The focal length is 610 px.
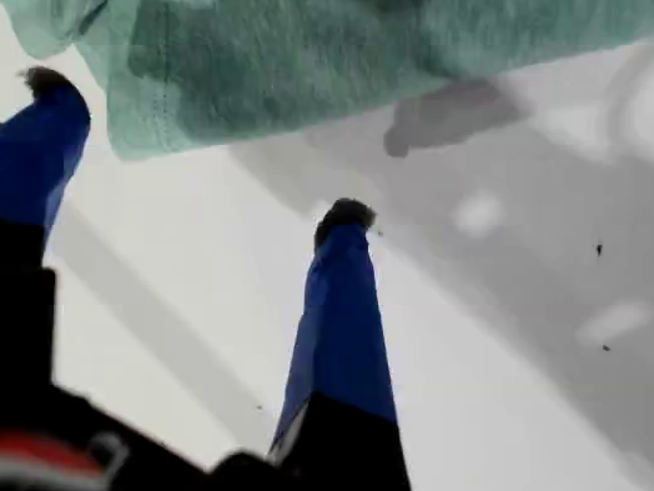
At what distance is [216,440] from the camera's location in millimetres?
283

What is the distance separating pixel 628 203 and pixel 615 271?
18 mm

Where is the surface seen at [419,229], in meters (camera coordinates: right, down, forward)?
(0.026, -0.004, 0.169)

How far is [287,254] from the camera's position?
0.643 feet

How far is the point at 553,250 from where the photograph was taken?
6.10 inches

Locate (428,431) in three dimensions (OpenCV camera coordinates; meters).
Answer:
(0.035, 0.065, 0.211)

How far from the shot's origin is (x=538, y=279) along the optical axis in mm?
161

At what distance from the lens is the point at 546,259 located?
157 mm

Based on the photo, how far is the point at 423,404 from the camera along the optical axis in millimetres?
205

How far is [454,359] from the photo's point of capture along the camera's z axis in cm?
18.9

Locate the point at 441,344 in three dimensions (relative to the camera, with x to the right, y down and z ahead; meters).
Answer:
(0.035, 0.030, 0.188)

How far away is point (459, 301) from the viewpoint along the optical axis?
17.6 centimetres

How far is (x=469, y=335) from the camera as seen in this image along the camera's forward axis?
0.594 feet
